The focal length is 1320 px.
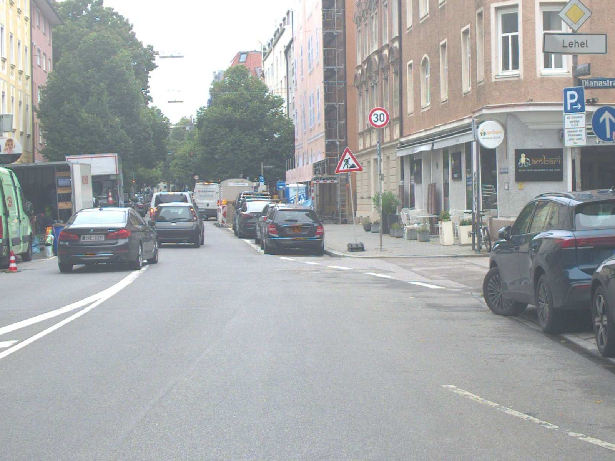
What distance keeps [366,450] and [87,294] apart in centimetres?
1495

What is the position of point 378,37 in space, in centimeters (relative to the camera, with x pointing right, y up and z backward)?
(354, 962, -6605)

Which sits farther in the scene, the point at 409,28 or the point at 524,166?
the point at 409,28

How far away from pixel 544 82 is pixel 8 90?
137ft

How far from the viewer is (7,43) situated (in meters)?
71.5

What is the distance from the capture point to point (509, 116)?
37.5 meters

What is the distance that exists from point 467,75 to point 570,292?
30.1 metres

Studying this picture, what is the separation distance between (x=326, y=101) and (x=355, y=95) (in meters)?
2.80

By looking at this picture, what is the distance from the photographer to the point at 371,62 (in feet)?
226

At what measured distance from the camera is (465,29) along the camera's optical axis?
1737 inches

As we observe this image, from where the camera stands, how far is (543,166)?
37.2 m

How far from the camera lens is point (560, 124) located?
3708 centimetres

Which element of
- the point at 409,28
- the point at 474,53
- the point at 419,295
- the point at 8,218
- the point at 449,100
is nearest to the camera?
the point at 419,295

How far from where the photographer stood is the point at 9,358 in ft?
42.9

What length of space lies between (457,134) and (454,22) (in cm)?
398

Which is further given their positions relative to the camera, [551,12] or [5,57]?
[5,57]

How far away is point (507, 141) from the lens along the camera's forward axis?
37.3 metres

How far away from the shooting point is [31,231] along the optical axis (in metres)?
35.6

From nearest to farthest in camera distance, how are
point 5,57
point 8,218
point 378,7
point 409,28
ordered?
point 8,218 < point 409,28 < point 378,7 < point 5,57

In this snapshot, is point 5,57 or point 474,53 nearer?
point 474,53

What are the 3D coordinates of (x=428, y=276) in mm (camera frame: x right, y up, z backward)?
(2490, -929, -27055)

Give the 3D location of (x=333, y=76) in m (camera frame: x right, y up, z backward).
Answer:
(1.48, 8.66, -74.61)

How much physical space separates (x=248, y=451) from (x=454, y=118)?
129ft
